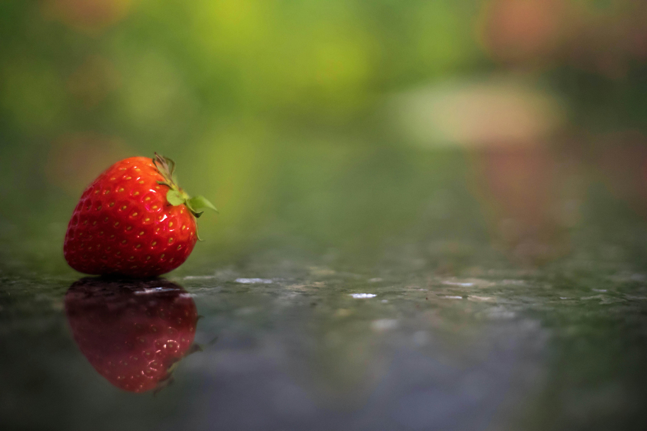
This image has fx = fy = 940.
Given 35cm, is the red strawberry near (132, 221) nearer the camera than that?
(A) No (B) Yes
(B) Yes
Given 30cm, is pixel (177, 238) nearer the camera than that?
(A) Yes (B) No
(A) Yes
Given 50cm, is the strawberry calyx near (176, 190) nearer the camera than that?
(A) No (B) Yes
(B) Yes
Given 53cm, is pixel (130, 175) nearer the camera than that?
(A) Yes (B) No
(A) Yes
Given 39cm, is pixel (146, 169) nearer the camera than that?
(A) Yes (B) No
(A) Yes
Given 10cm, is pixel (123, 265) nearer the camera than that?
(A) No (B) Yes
(A) No
